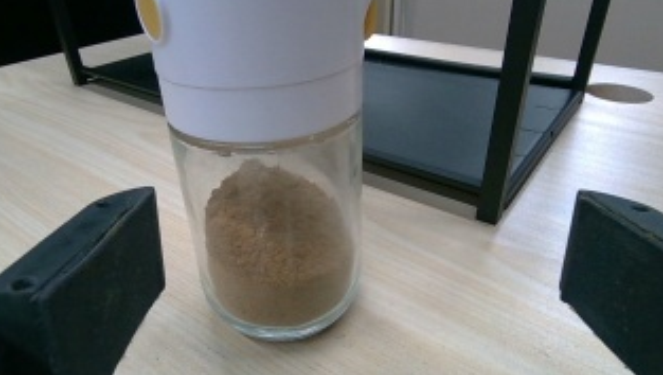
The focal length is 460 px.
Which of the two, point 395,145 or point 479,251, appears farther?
point 395,145

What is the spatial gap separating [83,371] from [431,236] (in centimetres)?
17.8

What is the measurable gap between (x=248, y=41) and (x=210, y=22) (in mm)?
10

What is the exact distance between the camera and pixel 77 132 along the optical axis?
1.107ft

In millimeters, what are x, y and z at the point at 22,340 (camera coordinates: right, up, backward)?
(-41, -20, -60)

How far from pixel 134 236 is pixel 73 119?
1.075 ft

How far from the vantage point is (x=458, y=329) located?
17.9cm

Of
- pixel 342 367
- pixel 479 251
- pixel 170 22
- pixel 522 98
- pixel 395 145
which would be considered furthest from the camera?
pixel 395 145

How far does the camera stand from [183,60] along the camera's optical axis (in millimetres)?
118

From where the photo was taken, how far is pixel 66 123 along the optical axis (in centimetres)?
35.0

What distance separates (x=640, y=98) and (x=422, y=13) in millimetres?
1356

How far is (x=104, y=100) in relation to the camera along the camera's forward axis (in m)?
0.391

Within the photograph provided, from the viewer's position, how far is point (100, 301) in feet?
0.238

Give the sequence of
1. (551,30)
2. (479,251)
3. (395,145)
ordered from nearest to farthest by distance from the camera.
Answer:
(479,251) → (395,145) → (551,30)

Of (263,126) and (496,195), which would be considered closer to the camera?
(263,126)

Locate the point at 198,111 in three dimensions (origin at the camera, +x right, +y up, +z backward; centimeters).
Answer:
(-3.7, 2.1, -12.5)

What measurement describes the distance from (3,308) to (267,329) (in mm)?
114

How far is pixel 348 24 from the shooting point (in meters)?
0.122

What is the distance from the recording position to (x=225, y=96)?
120 mm

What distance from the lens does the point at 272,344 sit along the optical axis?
0.174 m

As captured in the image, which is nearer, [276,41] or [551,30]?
[276,41]

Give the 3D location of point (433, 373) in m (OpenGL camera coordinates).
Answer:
(0.036, -0.065, -0.164)

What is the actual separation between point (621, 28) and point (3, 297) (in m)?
1.508
